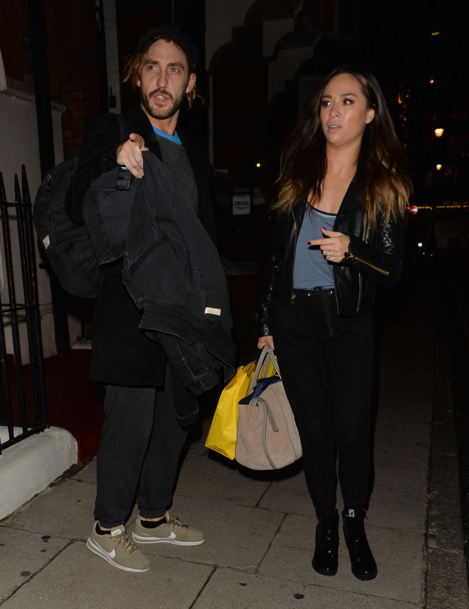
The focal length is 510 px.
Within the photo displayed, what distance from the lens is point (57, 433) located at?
348cm

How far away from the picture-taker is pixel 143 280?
207 cm

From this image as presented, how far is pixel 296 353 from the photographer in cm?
252

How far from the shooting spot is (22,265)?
333cm

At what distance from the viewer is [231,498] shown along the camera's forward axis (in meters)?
3.32

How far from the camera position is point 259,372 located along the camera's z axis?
2.73 m

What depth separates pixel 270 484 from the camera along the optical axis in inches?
139

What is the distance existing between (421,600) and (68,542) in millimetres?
1790

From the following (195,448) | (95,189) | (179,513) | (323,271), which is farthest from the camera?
(195,448)

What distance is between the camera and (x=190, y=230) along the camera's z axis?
2.21 m

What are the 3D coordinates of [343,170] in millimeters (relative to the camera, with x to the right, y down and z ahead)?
(546, -666, 2561)

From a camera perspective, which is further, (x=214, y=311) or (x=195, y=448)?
(x=195, y=448)

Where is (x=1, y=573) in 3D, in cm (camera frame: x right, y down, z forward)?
(-112, 129, 246)

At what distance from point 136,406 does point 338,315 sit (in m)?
1.04

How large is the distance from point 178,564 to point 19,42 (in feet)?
18.3

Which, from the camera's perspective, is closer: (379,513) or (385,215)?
(385,215)

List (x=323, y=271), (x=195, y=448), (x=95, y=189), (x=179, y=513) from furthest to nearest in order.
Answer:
(x=195, y=448) → (x=179, y=513) → (x=323, y=271) → (x=95, y=189)

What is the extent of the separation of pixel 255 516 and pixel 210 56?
27.7 ft

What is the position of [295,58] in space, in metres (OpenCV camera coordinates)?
(1.39, -5.58, 11.66)

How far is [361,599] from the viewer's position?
91.9 inches

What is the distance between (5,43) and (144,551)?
17.2 feet

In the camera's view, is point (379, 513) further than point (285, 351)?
Yes

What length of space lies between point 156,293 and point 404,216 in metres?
1.25
